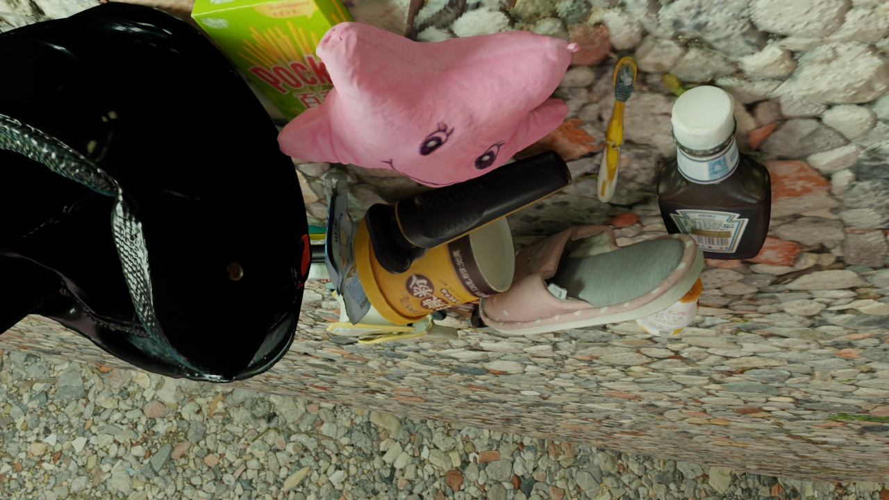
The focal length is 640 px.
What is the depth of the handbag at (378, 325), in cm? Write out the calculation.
Edges: (339, 307), (458, 337)
Physical size parallel to the image plane ≈ 15.9 cm
Size in pixels = sqrt((458 - 339)^2 + (337 - 307)^2) = 123 px
Depth = focal length * physical size / size in pixels = 640 * 15.9 / 123 = 82.7 cm
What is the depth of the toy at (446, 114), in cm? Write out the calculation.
Edges: (293, 118), (553, 130)
Physical size parallel to the image plane ≈ 15.8 cm
Size in pixels = sqrt((553 - 293)^2 + (130 - 118)^2) = 260 px
Depth = focal length * physical size / size in pixels = 640 * 15.8 / 260 = 38.9 cm
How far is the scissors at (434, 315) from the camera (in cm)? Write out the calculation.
Edges: (325, 286), (446, 317)
Physical size parallel to the image plane ≈ 17.4 cm
Size in pixels = sqrt((446 - 325)^2 + (317 - 286)^2) = 125 px
Depth = focal length * physical size / size in pixels = 640 * 17.4 / 125 = 89.1 cm
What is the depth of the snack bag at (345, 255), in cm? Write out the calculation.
Edges: (328, 172), (357, 323)
Physical size parallel to the image plane ≈ 15.3 cm
Size in pixels = sqrt((357 - 328)^2 + (323 - 172)^2) = 154 px
Depth = focal length * physical size / size in pixels = 640 * 15.3 / 154 = 63.6 cm
